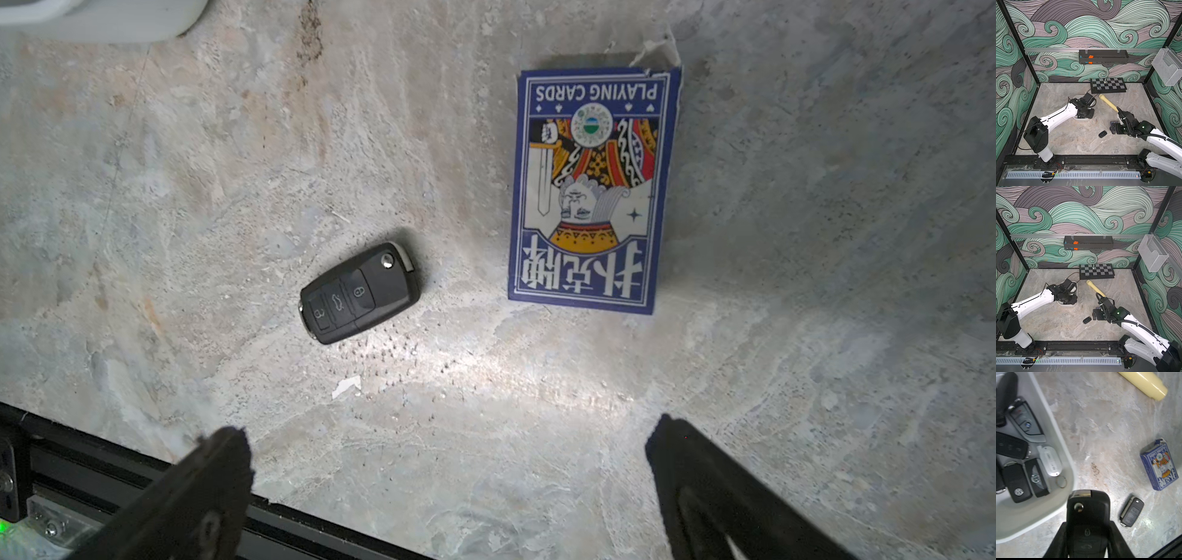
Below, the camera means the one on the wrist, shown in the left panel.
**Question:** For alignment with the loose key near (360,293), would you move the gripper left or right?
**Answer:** left

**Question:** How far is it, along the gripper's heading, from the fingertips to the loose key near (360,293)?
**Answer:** around 11.4 cm

